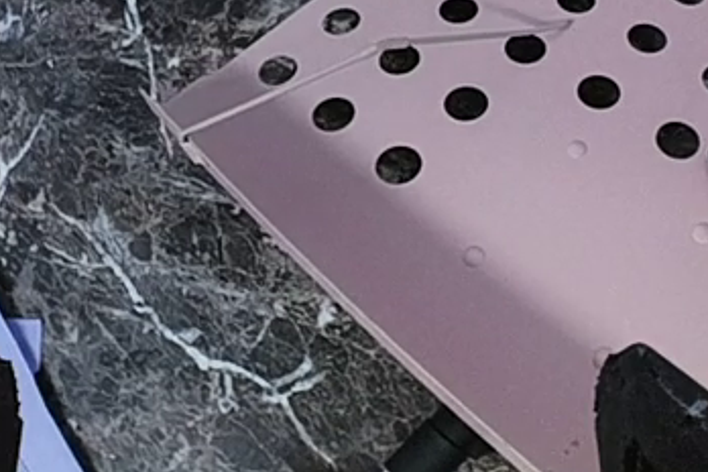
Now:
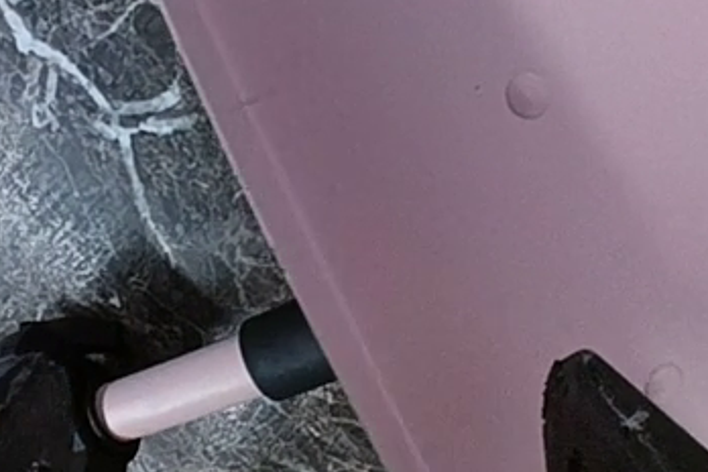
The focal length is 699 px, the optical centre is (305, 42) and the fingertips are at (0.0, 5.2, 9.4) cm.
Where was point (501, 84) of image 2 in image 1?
[460, 259]
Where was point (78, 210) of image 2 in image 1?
[264, 456]
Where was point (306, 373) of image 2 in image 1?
[437, 466]
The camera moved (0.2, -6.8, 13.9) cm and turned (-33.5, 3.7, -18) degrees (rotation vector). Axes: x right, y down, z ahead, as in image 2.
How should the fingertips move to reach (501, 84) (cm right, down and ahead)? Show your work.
In image 1: (460, 259)
Lens distortion: too large to triangulate
Estimated depth ≈ 12.6 cm
Right of the camera = (x - centre x) * depth / focal length = (501 - 305) * 12.6 / 699 = 3.5 cm
Down from the camera = (y - centre y) * depth / focal length = (84 - 42) * 12.6 / 699 = 0.8 cm
Offset = (right, down, depth) - fingertips = (3.5, 0.8, 12.6) - (0.0, 5.2, 9.4) = (3.5, -4.4, 3.2) cm
Would closing now pinch that exact spot? no
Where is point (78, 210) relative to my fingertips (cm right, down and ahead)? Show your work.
In image 1: (264, 456)
Lens distortion: too large to triangulate
Estimated depth ≈ 21.8 cm
Right of the camera ≈ -7.5 cm
Down from the camera ≈ 5.5 cm
Offset = (right, down, depth) - fingertips = (-7.5, 5.5, 21.8) - (0.0, 5.2, 9.4) = (-7.5, 0.3, 12.4) cm
Would closing now pinch that exact spot? no
